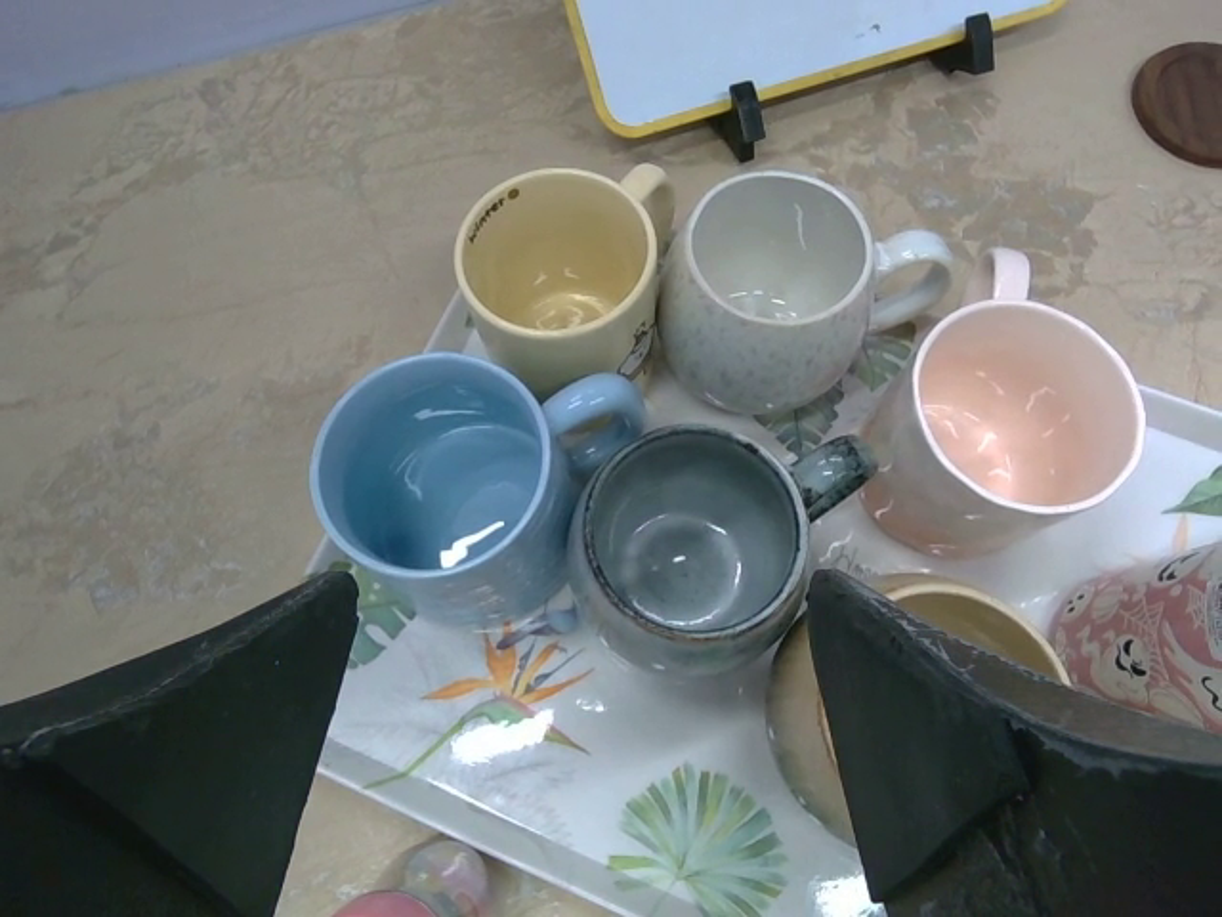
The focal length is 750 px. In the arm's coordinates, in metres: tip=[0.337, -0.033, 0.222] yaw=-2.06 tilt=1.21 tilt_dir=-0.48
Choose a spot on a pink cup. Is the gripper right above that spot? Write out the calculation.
Pink cup: at (1007, 430)
Where the gripper would land: (613, 682)
Error right in the picture ≈ 0.178 m
Error up in the picture ≈ 0.104 m
Picture right, in the arm's axes = (cos(yaw), sin(yaw)) = (cos(-2.06), sin(-2.06)) = (-0.470, -0.883)
Picture up, in the arm's axes = (-sin(yaw), cos(yaw)) = (0.883, -0.470)
Move = error right × picture right + error up × picture up = 0.178 × (-0.470, -0.883) + 0.104 × (0.883, -0.470) = (0.008, -0.206) m
Goal = tip + move = (0.337, -0.033) + (0.008, -0.206) = (0.345, -0.239) m
Length of the move = √(0.008² + (-0.206)²) = 0.206 m
Lined up (within 0.02 m)? 0.206 ≥ 0.02, so no
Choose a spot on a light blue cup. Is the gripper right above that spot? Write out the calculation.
Light blue cup: at (443, 476)
Where the gripper would land: (613, 682)
Error right in the picture ≈ -0.078 m
Error up in the picture ≈ 0.091 m
Picture right, in the arm's axes = (cos(yaw), sin(yaw)) = (cos(-2.06), sin(-2.06)) = (-0.470, -0.883)
Picture up, in the arm's axes = (-sin(yaw), cos(yaw)) = (0.883, -0.470)
Move = error right × picture right + error up × picture up = -0.078 × (-0.470, -0.883) + 0.091 × (0.883, -0.470) = (0.117, 0.026) m
Goal = tip + move = (0.337, -0.033) + (0.117, 0.026) = (0.454, -0.007) m
Length of the move = √(0.117² + 0.026²) = 0.120 m
Lined up (within 0.02 m)? 0.120 ≥ 0.02, so no
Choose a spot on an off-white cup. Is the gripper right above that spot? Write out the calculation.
Off-white cup: at (558, 249)
Where the gripper would land: (613, 682)
Error right in the picture ≈ -0.023 m
Error up in the picture ≈ 0.184 m
Picture right, in the arm's axes = (cos(yaw), sin(yaw)) = (cos(-2.06), sin(-2.06)) = (-0.470, -0.883)
Picture up, in the arm's axes = (-sin(yaw), cos(yaw)) = (0.883, -0.470)
Move = error right × picture right + error up × picture up = -0.023 × (-0.470, -0.883) + 0.184 × (0.883, -0.470) = (0.173, -0.066) m
Goal = tip + move = (0.337, -0.033) + (0.173, -0.066) = (0.510, -0.099) m
Length of the move = √(0.173² + (-0.066)²) = 0.185 m
Lined up (within 0.02 m)? 0.185 ≥ 0.02, so no
